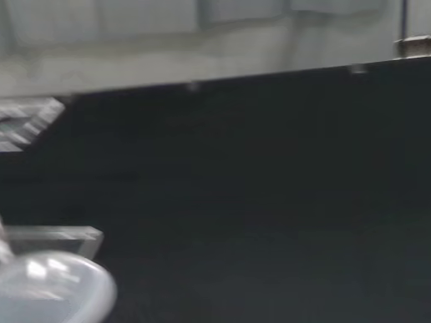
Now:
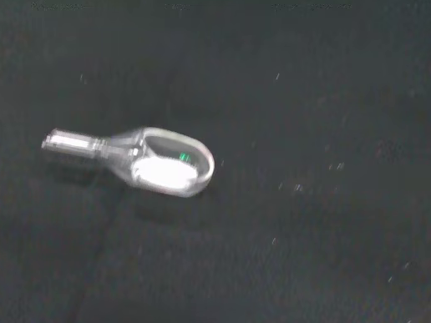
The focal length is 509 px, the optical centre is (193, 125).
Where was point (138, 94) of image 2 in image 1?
out of view
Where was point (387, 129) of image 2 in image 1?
out of view
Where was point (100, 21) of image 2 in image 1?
[283, 265]
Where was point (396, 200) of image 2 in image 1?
out of view
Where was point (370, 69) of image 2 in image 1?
out of view
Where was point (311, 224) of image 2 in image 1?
out of view
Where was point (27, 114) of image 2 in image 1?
out of view
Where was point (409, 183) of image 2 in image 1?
out of view
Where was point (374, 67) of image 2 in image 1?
out of view
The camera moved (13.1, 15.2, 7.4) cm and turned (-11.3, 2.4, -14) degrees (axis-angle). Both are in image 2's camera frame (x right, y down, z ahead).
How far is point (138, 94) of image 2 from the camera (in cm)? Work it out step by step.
In image 1: out of view, so can't triangulate
Depth by eye ≈ 39.2 cm
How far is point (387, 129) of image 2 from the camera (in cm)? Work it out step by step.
In image 1: out of view, so can't triangulate
Depth by eye ≈ 38.4 cm
